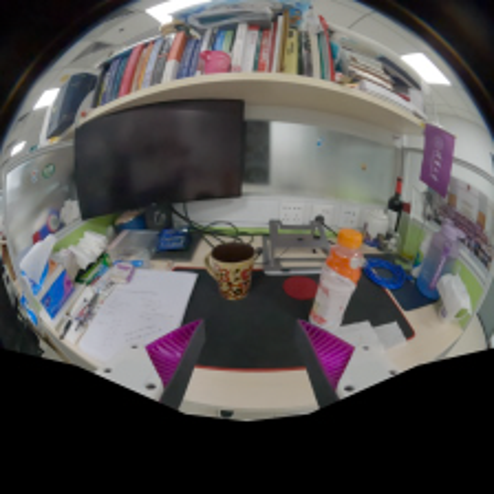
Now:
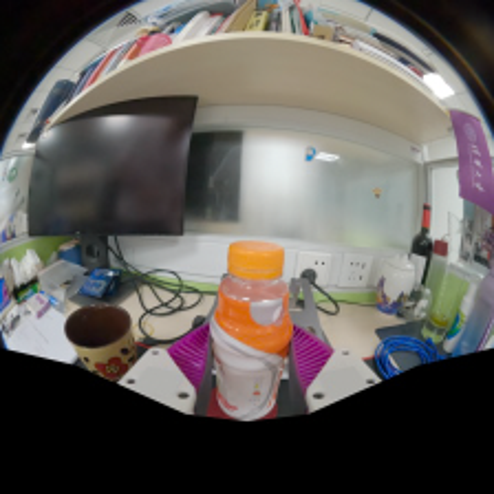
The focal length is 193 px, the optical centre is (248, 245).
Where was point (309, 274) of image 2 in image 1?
[320, 218]
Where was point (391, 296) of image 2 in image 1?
[372, 235]
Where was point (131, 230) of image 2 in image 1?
[201, 196]
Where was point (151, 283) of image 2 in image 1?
[213, 232]
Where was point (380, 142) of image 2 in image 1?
[369, 132]
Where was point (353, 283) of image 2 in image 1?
[347, 225]
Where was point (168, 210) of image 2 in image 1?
[230, 180]
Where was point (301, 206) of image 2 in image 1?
[313, 175]
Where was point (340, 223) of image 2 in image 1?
[338, 186]
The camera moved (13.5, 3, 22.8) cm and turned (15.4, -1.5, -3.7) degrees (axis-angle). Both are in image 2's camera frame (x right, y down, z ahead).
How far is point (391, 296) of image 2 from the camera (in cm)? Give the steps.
In image 1: (372, 235)
Lens distortion: too large to triangulate
Depth by eye ~ 33.6 cm
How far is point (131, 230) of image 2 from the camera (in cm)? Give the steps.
In image 1: (201, 196)
Lens distortion: too large to triangulate
Depth by eye ~ 36.9 cm
